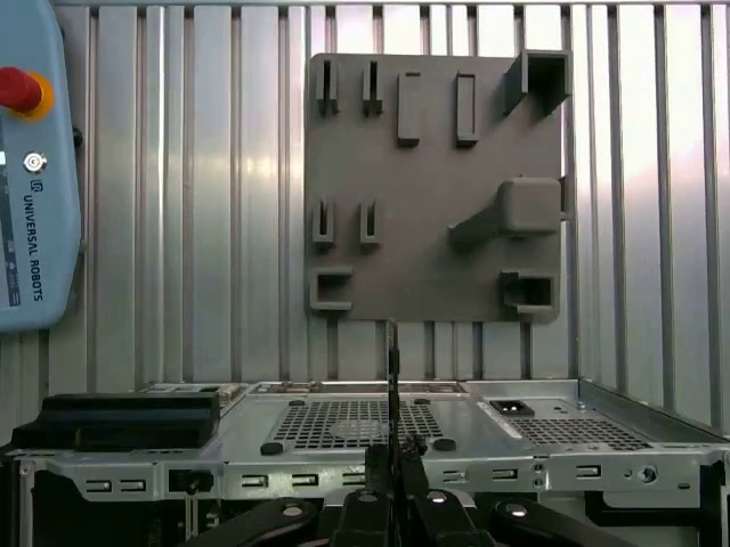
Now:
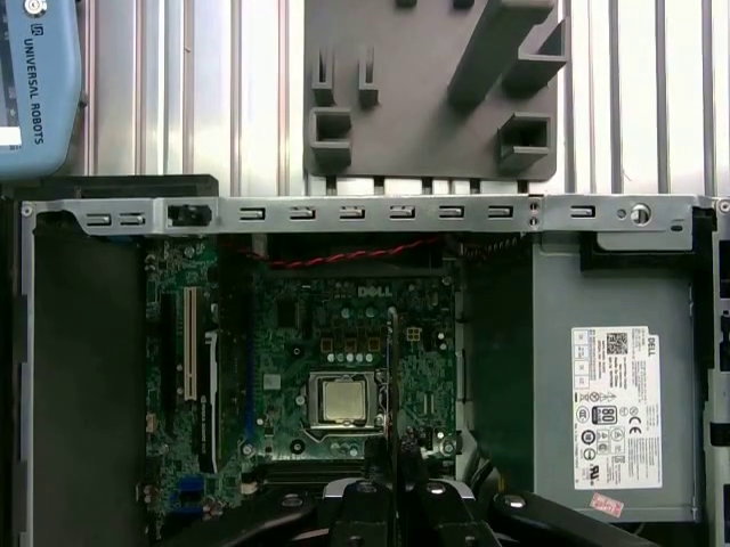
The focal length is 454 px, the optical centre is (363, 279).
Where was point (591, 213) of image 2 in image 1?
[597, 472]
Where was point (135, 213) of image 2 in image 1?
[135, 480]
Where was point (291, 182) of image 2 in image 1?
[292, 327]
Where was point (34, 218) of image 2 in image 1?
[33, 476]
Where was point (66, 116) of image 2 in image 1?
[65, 273]
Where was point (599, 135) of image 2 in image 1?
[602, 275]
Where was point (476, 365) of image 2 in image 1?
hidden
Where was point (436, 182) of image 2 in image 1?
[438, 325]
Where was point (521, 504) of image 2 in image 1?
on the gripper
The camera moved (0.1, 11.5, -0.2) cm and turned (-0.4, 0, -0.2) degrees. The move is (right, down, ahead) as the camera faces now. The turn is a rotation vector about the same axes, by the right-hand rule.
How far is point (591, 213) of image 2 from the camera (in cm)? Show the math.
Same point in image 1: (597, 472)
Lens distortion: small
Corrected for the turn = (597, 472) rotated by (0.4, 0, 0.2) degrees = (596, 469)
Shift in y = 469 - 213 = 256 px
Pixels from centre = 469 - 279 = 190 px
Depth = (focal length * move down - pixels from centre * move ahead) / shift = (454 * 11.5 - 190 * (-0.2)) / 256 = (5221 - (-38)) / 256 = 5259 / 256 = 20.5 cm
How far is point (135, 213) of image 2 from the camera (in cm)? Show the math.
Same point in image 1: (135, 480)
Lens distortion: small
Corrected for the turn = (135, 480) rotated by (0.4, 0, 0.2) degrees = (135, 475)
Shift in y = 475 - 213 = 262 px
Pixels from centre = 475 - 279 = 196 px
Depth = (focal length * move down - pixels from centre * move ahead) / shift = (454 * 11.5 - 196 * (-0.2)) / 262 = (5221 - (-39.2)) / 262 = 5260.2 / 262 = 20.1 cm
